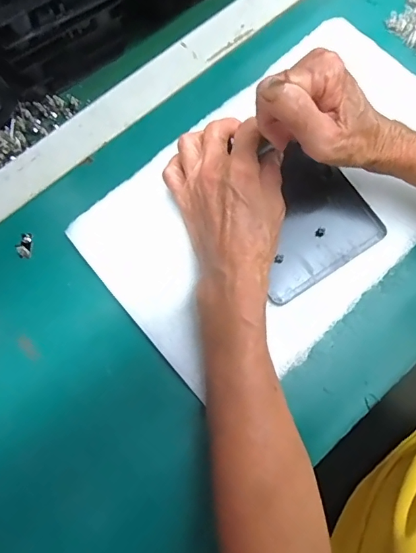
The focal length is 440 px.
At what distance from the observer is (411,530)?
296mm

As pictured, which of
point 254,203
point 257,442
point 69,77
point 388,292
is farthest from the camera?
point 69,77

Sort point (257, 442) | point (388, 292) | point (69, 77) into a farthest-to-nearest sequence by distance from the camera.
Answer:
point (69, 77) → point (388, 292) → point (257, 442)

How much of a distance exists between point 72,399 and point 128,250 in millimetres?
118

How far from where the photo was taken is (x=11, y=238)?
1.171 feet

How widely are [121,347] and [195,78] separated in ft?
0.82

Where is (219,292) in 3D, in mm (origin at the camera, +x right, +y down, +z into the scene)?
(8, 11, 300)

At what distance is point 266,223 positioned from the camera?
1.012ft

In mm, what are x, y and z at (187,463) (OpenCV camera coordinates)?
(-15, 135, 322)

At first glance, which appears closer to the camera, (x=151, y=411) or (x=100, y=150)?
(x=151, y=411)

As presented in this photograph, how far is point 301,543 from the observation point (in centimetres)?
27.1

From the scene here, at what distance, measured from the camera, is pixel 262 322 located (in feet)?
0.96

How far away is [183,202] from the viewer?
0.34 m

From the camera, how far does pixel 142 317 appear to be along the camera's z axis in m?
0.34

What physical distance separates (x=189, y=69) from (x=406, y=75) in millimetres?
196

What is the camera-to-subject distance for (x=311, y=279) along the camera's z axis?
13.50 inches

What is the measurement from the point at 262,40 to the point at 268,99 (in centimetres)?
18.0

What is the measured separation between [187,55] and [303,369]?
0.971 ft

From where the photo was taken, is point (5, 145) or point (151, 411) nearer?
point (151, 411)

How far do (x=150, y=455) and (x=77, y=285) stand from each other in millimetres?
138

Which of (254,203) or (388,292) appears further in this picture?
(388,292)

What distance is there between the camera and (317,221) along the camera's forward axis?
35.8 centimetres

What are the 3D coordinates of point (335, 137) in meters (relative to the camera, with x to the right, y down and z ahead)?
(0.081, -0.088, 0.278)
